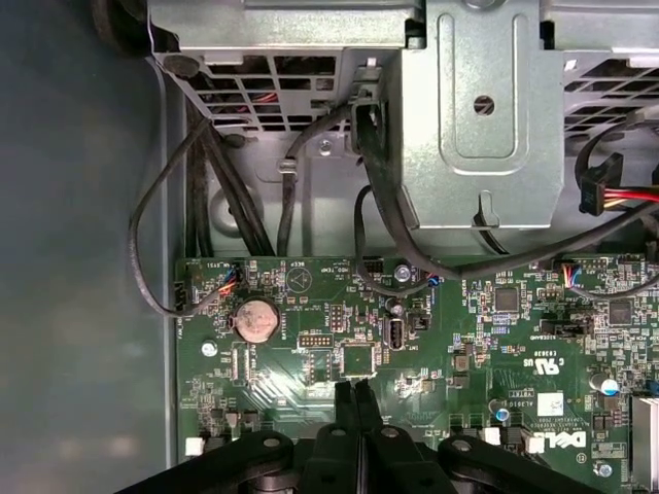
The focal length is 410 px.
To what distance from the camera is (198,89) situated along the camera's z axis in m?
0.148

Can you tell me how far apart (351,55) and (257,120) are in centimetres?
7.3

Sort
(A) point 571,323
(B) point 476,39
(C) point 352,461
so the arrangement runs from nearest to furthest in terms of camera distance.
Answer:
(C) point 352,461
(B) point 476,39
(A) point 571,323

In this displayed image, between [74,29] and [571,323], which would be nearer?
[74,29]

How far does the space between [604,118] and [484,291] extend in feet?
0.315

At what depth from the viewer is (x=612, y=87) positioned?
0.150 metres

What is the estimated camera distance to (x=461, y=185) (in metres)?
0.117

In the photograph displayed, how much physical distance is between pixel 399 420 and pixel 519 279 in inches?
3.61

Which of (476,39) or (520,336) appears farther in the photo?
(520,336)

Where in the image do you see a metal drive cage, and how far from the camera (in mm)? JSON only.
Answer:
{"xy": [484, 113], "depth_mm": 117}

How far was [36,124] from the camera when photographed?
106mm

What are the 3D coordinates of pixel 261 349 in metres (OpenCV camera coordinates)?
(-0.032, 0.046, 0.198)

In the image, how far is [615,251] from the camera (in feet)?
0.699

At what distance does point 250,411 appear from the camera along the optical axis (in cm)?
19.7

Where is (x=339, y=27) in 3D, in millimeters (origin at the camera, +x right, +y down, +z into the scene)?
(3, -67, 119)

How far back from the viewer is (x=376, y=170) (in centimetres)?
12.6

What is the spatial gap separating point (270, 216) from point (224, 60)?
9.9 centimetres

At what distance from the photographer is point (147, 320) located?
6.84 inches
